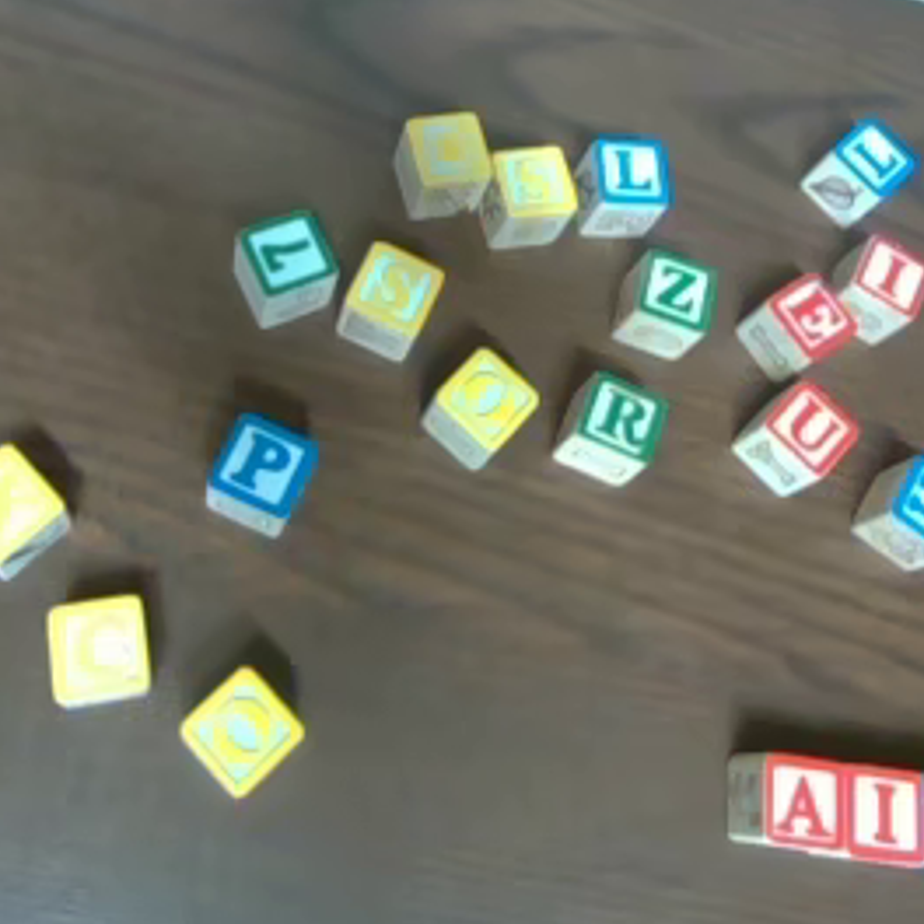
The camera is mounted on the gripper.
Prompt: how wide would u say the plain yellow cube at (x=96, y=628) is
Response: 3.0 cm

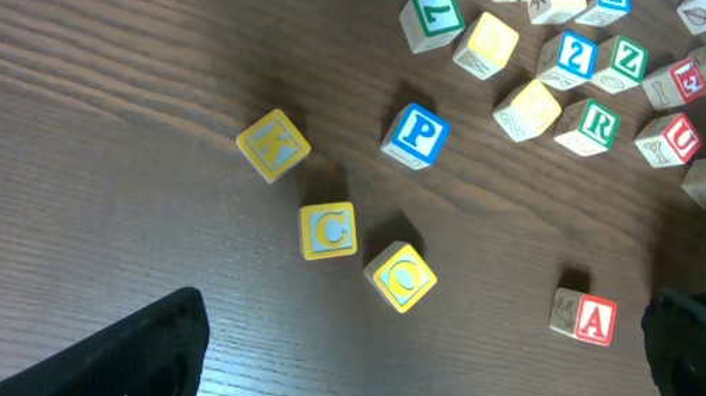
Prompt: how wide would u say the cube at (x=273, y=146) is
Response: 3.0 cm

